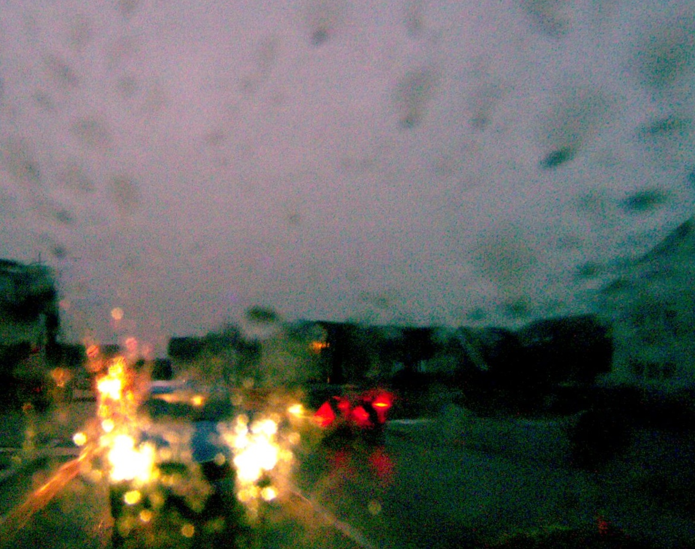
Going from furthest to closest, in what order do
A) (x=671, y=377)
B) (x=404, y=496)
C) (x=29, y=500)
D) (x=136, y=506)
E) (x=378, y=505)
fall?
(x=671, y=377), (x=404, y=496), (x=378, y=505), (x=29, y=500), (x=136, y=506)

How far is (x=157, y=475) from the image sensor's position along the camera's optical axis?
16.0 feet

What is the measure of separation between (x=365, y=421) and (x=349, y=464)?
2.19 metres

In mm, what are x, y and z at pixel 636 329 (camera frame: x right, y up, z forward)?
(14719, -3399, 35394)

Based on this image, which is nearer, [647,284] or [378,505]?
[378,505]

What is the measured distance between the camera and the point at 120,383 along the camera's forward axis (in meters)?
65.7

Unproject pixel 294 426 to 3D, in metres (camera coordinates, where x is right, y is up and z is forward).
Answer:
(-1.92, -5.47, 19.86)

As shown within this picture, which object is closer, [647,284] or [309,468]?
[309,468]

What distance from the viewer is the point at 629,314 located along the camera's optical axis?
3579 cm

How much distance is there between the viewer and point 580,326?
5642cm

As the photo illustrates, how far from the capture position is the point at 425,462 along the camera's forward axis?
11519 millimetres

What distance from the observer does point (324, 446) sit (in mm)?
13682

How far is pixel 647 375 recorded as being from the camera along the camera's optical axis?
34.5 meters

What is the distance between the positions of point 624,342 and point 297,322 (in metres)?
45.2

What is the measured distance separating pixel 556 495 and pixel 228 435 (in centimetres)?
367

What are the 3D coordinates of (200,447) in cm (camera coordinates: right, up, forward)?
(-154, -181, 552)

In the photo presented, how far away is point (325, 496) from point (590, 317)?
5388 cm

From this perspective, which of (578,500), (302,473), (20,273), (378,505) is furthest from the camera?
(20,273)

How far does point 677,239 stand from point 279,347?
160 ft

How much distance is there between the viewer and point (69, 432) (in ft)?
47.1

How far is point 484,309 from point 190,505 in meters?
17.8

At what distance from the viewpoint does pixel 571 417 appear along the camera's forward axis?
87.0ft
